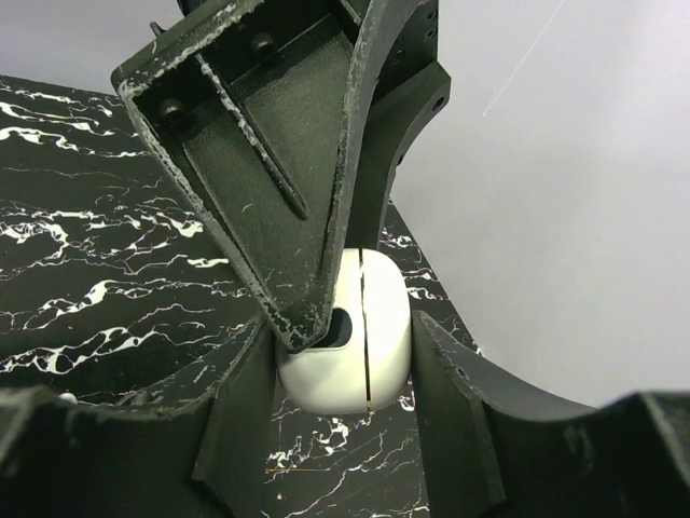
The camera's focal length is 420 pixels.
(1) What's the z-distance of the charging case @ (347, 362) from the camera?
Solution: 12.8 centimeters
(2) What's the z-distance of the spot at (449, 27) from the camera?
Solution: 69.5 centimeters
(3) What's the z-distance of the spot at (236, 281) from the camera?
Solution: 51.8 centimeters
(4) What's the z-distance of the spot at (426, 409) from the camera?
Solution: 11.0 centimeters
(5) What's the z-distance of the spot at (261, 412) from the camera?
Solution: 10.8 centimeters
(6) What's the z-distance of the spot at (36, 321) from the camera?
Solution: 37.5 centimeters
